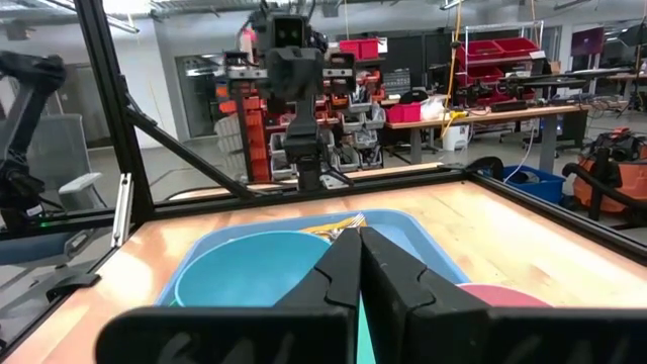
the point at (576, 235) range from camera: 47 cm
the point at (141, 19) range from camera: 442 cm
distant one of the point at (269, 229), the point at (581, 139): the point at (581, 139)
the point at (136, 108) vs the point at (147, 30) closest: the point at (136, 108)
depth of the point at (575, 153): 342 cm
